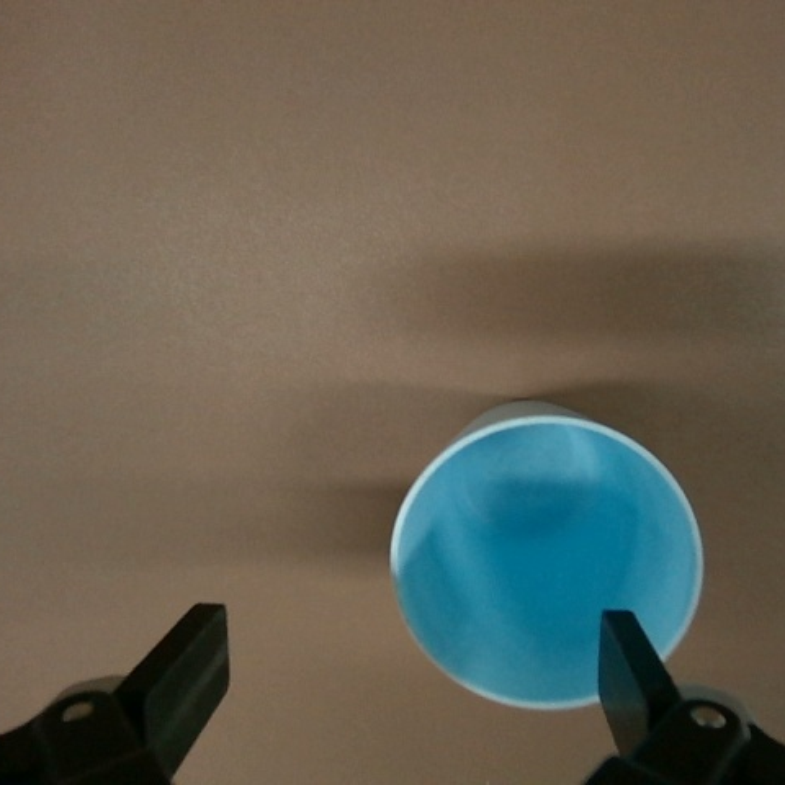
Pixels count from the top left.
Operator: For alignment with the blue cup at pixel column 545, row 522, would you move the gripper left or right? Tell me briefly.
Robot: Right, that's it.
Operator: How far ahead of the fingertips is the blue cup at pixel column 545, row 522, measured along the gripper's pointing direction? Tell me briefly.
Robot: 75 millimeters.
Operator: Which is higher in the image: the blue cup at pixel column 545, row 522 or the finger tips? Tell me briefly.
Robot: The blue cup at pixel column 545, row 522 is higher in the image.
